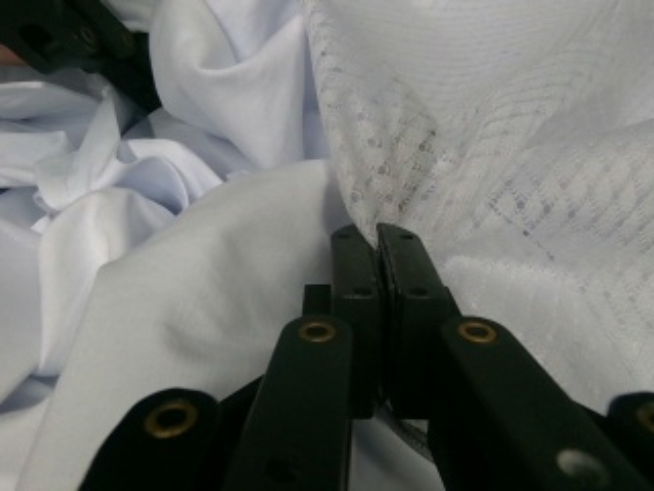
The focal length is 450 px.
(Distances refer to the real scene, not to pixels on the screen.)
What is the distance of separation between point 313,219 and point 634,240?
124 mm

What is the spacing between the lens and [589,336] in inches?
6.40

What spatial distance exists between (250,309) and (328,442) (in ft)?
0.281

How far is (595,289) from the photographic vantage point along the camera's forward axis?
165 millimetres

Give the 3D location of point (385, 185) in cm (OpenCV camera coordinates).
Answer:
(2.0, -2.1, 15.4)

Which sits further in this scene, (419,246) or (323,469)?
(419,246)

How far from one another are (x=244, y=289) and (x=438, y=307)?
0.071 m

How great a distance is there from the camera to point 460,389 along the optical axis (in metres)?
0.064

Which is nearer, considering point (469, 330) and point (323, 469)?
point (323, 469)

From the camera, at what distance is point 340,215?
0.162 m

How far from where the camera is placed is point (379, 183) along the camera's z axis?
0.495ft

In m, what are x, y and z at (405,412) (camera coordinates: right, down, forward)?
(0.015, 0.031, 0.082)

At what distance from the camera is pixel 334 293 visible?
0.269 ft

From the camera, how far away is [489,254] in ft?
0.548

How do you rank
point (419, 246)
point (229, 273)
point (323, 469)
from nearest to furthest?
point (323, 469) < point (419, 246) < point (229, 273)

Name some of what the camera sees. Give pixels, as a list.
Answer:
- mesh-patterned white panel (554, 185)

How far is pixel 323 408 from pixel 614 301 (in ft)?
0.504

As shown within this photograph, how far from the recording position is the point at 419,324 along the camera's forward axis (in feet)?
0.261
